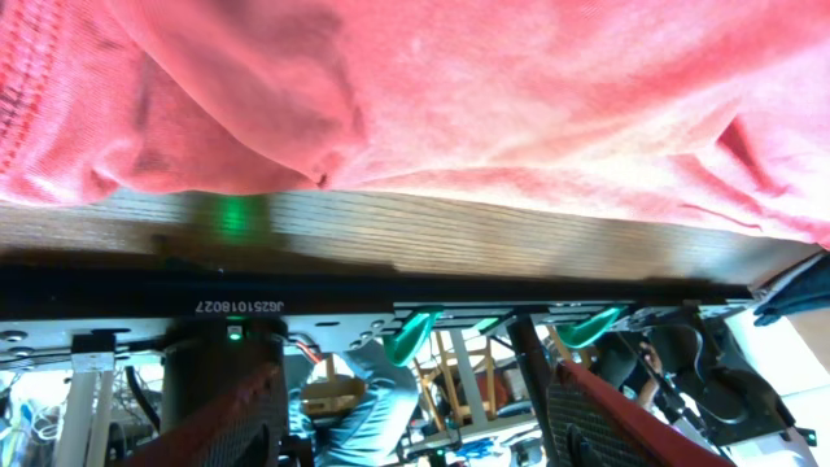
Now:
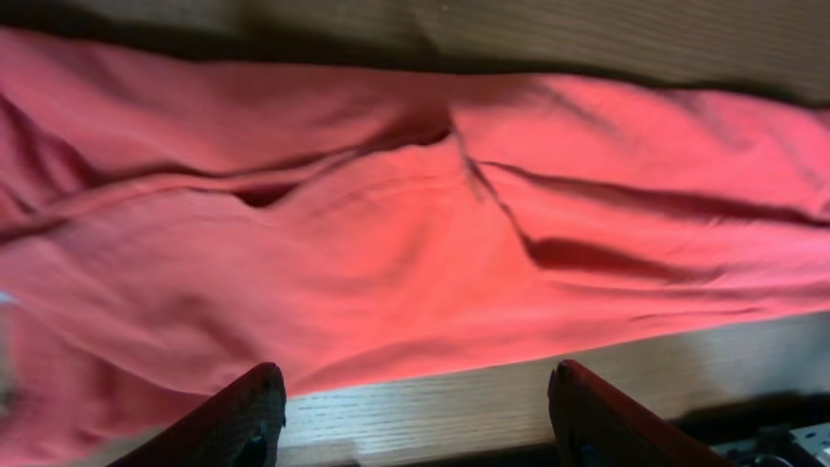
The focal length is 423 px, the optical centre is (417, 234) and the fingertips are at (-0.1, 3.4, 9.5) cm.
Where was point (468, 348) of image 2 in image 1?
[552, 189]
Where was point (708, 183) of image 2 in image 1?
out of view
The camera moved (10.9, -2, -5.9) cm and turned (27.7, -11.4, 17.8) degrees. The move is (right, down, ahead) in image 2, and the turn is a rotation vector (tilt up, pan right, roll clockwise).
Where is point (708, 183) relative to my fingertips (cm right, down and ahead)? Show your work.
Match in image 1: out of view, so can't triangulate
Depth by eye ≈ 26.5 cm
Right of the camera ≈ 18.5 cm
Down from the camera ≈ -3.2 cm
Offset = (right, down, depth) - fingertips = (18.5, -3.2, 26.5) - (-0.1, 3.4, 9.5) = (18.6, -6.6, 17.0) cm
Between the fingers? no
